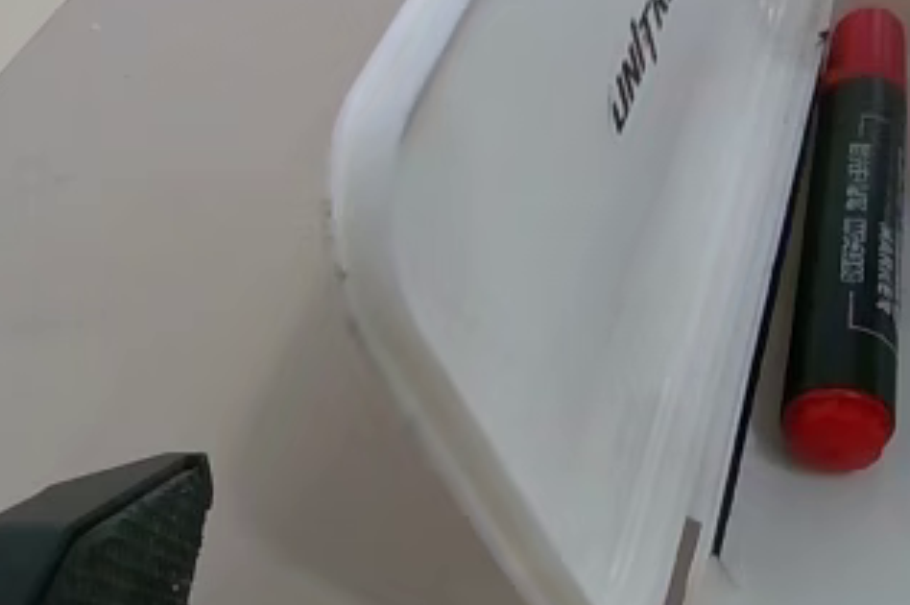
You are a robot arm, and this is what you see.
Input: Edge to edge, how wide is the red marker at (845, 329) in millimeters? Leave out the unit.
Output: 15
